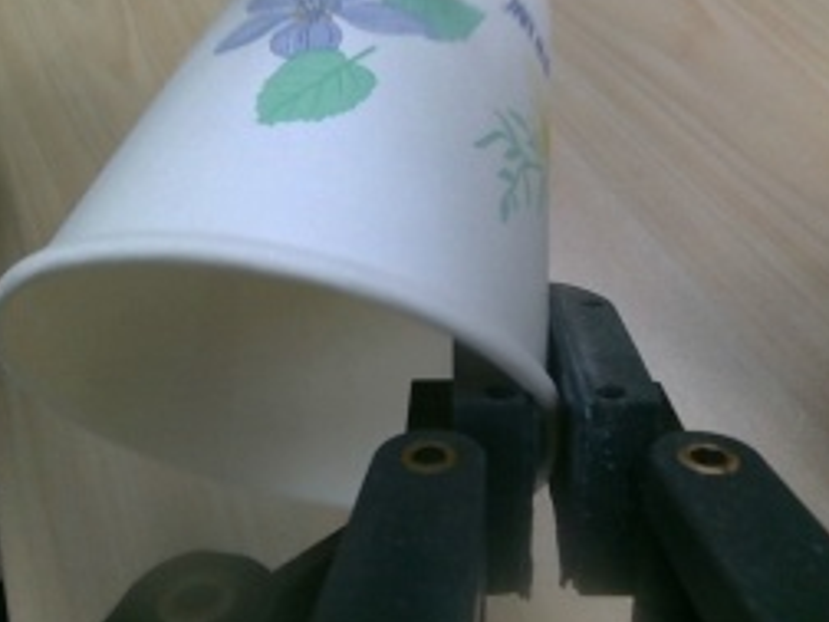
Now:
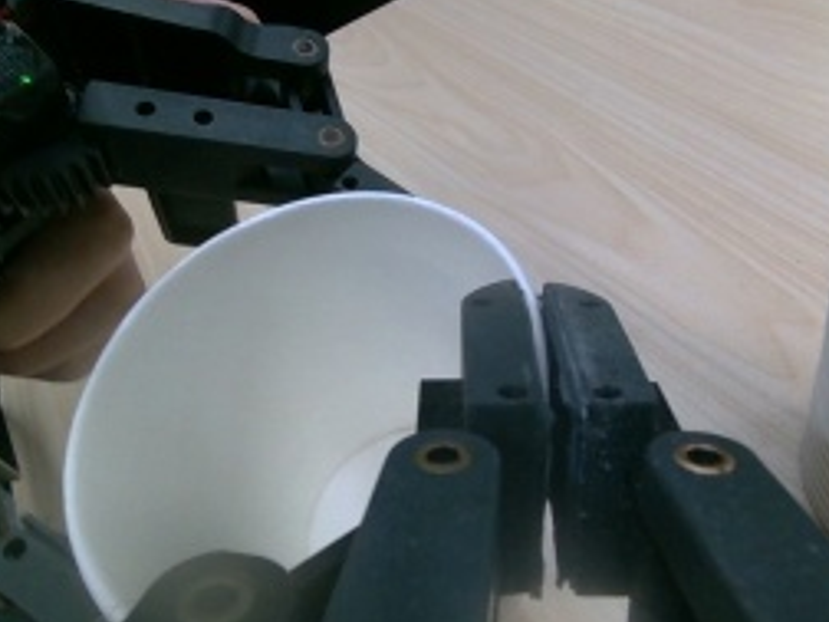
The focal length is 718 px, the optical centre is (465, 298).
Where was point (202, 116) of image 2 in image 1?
out of view
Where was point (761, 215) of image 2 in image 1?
out of view
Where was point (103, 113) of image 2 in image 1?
out of view
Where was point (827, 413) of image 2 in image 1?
out of view
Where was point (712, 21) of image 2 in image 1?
out of view
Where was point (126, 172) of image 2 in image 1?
out of view
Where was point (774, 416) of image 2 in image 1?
out of view
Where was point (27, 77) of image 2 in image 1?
out of view
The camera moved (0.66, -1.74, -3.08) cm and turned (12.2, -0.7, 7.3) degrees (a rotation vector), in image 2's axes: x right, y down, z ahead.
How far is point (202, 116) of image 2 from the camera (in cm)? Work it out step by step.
Match in image 1: out of view, so can't triangulate
Estimated depth ≈ 13.6 cm
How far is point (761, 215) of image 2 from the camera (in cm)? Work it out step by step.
Match in image 1: out of view, so can't triangulate
Estimated depth ≈ 27.3 cm
